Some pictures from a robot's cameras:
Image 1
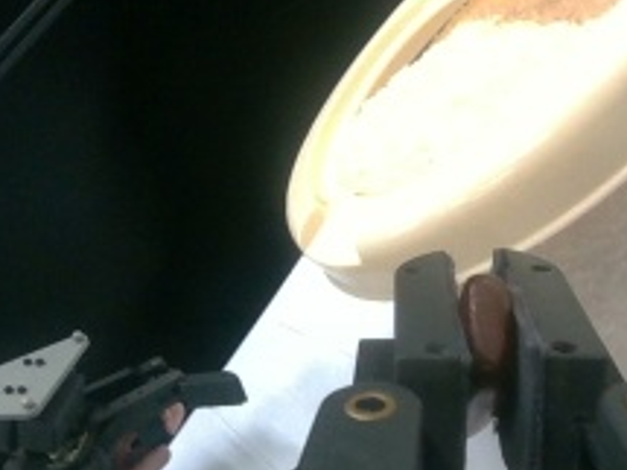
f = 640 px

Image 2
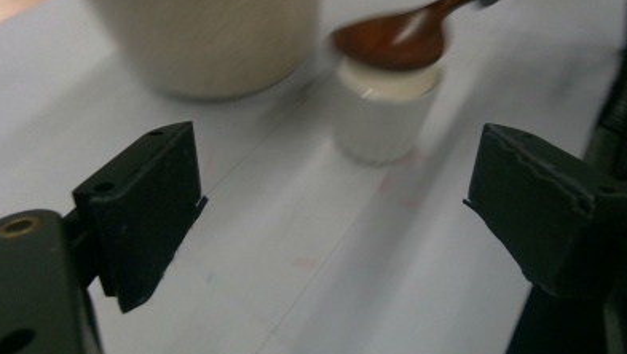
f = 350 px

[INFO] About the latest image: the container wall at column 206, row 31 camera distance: 21 centimeters
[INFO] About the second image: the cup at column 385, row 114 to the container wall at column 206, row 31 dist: 12 centimeters
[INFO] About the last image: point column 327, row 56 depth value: 31 centimeters
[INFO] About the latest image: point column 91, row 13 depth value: 34 centimeters
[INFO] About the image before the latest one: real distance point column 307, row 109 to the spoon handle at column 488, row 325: 125 centimeters
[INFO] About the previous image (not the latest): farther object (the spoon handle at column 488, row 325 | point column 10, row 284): Point column 10, row 284
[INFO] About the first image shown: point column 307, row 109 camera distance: 132 centimeters
